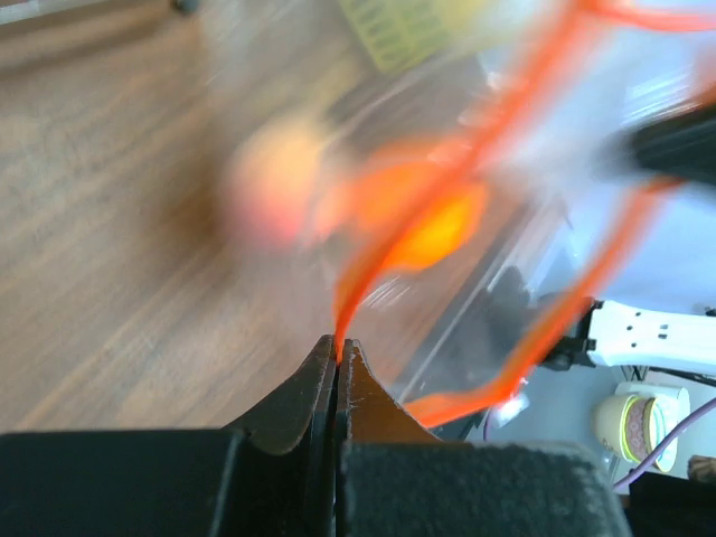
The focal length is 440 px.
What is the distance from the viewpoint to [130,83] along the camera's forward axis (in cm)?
31.8

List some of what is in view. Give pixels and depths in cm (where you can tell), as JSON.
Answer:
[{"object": "peach-like fruit", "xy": [274, 189], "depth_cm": 39.7}, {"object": "orange-red zipper", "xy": [392, 241]}, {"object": "orange", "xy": [431, 224]}]

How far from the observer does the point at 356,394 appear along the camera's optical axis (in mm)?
96

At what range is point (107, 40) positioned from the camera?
1.014ft

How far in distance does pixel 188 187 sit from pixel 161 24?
0.126m

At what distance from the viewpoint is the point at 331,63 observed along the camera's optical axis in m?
0.441

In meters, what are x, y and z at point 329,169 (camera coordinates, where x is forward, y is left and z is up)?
(0.437, 0.036, 0.103)

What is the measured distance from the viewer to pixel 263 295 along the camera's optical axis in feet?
1.275

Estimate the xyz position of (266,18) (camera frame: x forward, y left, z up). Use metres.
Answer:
(0.392, 0.089, 0.230)

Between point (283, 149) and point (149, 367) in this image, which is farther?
point (283, 149)

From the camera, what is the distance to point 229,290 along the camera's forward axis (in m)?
0.368

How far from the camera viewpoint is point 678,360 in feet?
1.382

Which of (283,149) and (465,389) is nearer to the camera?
(283,149)

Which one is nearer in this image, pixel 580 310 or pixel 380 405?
pixel 380 405

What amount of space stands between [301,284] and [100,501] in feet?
1.267

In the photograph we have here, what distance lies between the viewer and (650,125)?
150 mm

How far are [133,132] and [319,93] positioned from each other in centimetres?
18.3

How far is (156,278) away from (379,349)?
24.4 centimetres
